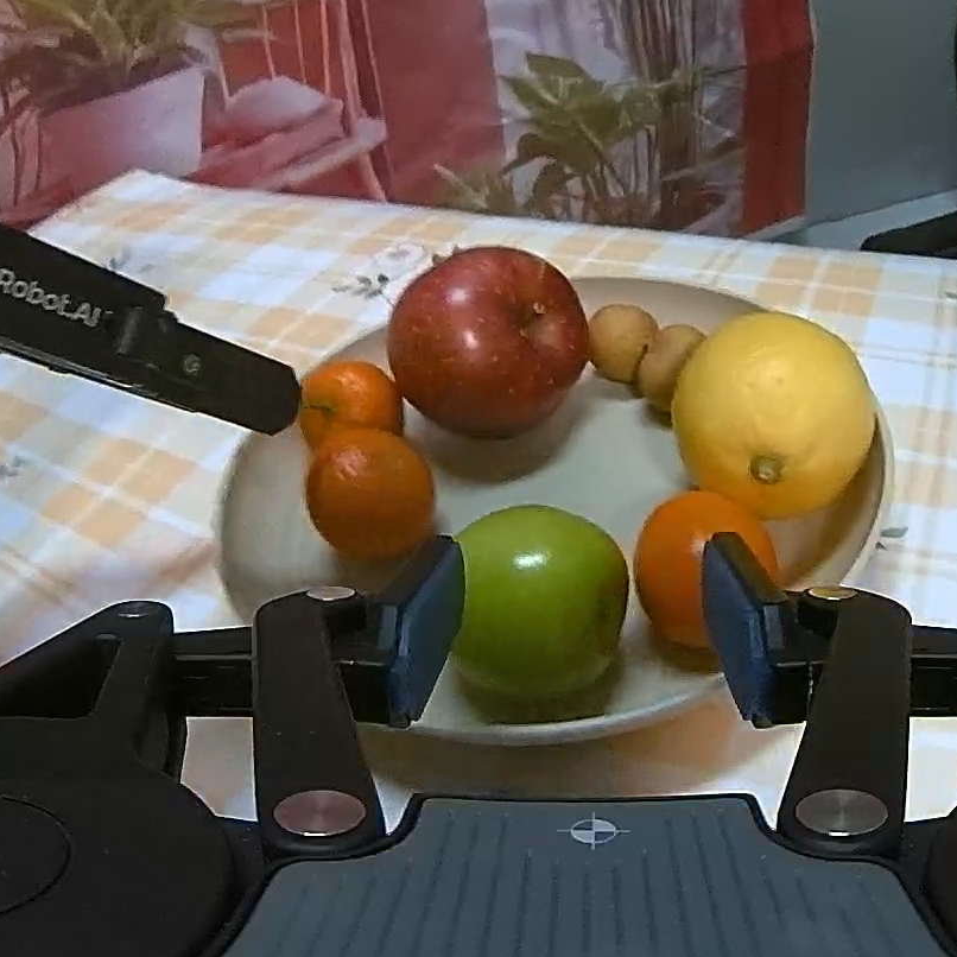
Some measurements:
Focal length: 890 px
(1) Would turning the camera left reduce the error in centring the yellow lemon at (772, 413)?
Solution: no
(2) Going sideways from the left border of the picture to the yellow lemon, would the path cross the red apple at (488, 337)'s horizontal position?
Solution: yes
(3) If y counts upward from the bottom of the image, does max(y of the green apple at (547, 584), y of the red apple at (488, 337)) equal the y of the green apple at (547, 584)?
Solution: no
